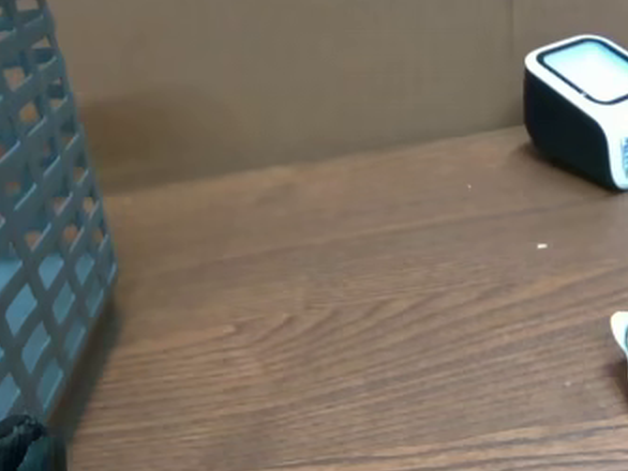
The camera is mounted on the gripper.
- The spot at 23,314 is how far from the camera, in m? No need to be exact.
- Looks like 0.29 m.
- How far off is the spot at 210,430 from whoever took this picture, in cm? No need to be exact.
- Somewhere near 33 cm.
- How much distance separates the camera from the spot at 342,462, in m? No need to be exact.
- Roughly 0.30 m from the viewpoint.
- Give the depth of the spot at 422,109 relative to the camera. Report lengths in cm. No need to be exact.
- It's 60 cm away.
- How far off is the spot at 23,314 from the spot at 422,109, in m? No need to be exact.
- They're about 0.42 m apart.
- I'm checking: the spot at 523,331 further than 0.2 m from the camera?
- yes
